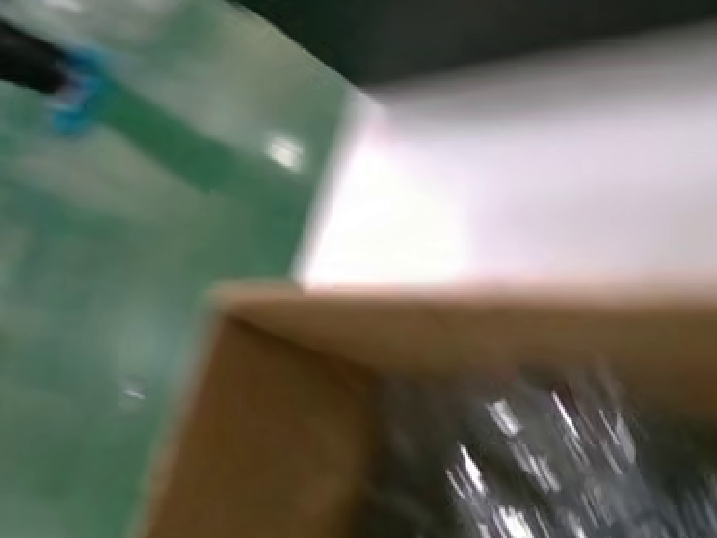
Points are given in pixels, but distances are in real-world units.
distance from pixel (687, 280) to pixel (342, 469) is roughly 7.1 inches
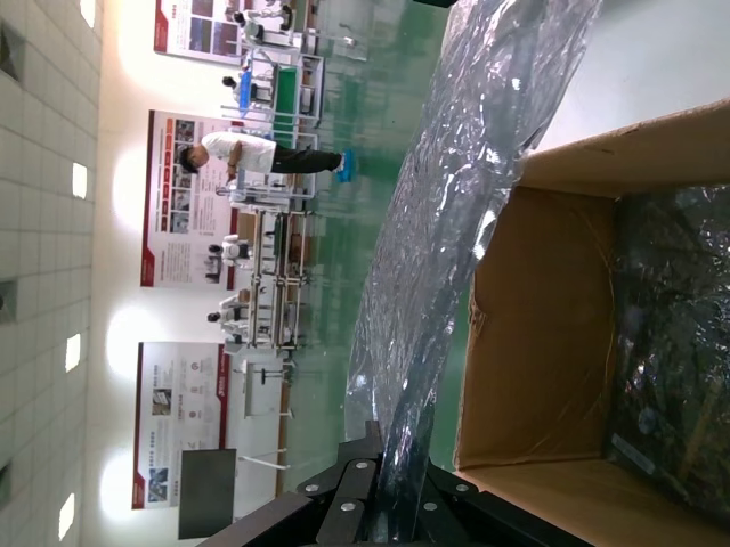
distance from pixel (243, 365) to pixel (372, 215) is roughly 142.3 inches
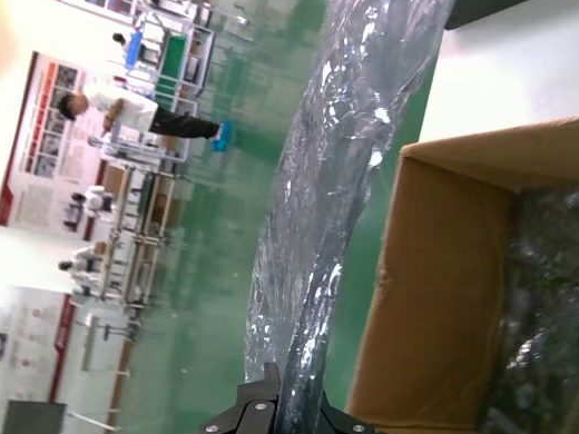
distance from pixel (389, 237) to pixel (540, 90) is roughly 9.4 inches
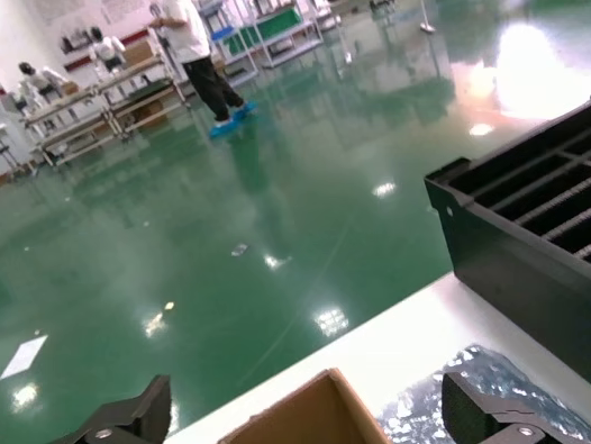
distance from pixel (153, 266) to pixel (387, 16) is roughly 190.5 inches
